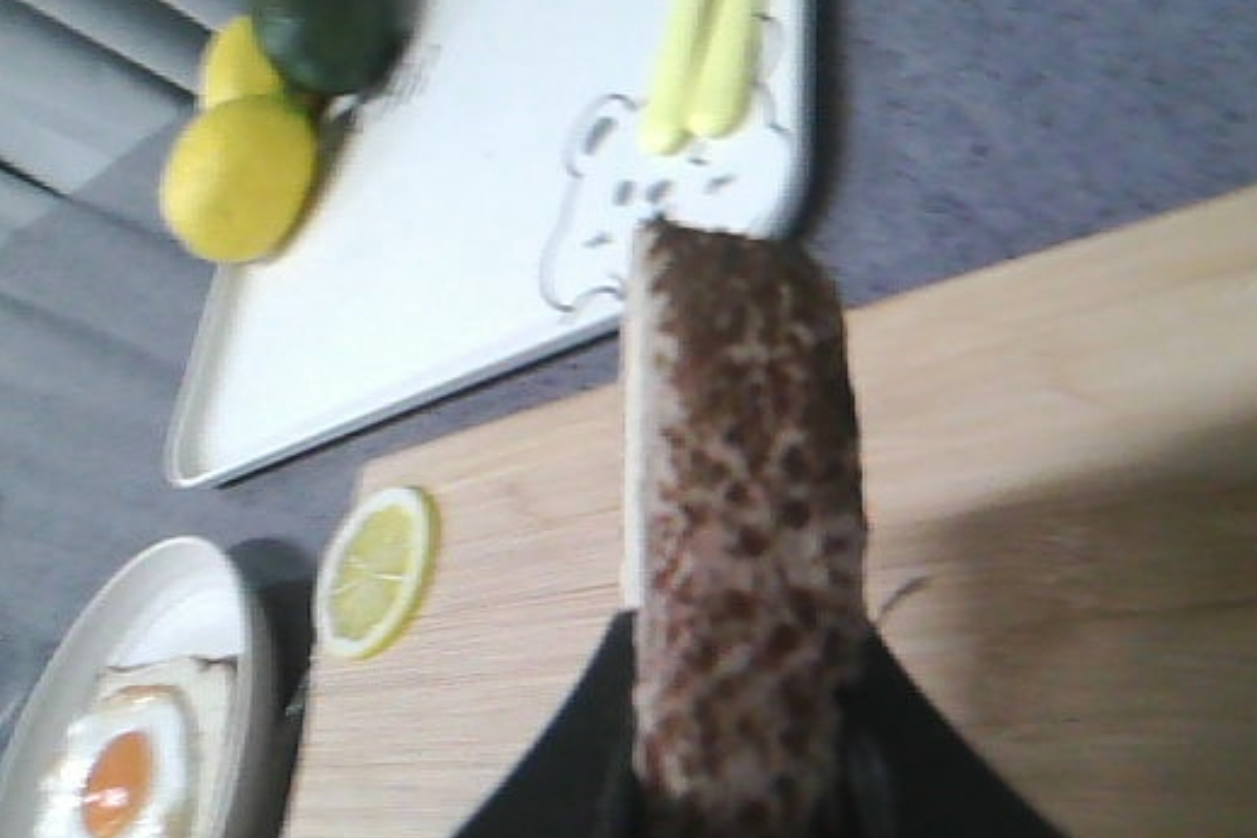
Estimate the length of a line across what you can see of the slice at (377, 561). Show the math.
Actual size ≈ 5.7 cm
Endpoints: (346, 657), (403, 487)
Apparent size = sqrt((403 - 346)^2 + (657 - 487)^2) = 179 px
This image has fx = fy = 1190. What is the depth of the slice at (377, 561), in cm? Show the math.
Depth = focal length * actual size / apparent size = 1190 * 5.7 / 179 = 37.9 cm
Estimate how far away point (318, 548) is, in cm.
46.1
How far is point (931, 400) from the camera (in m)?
0.275
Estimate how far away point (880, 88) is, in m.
0.360
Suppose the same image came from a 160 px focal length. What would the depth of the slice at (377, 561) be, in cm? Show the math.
Depth = focal length * actual size / apparent size = 160 * 5.7 / 179 = 5.1 cm
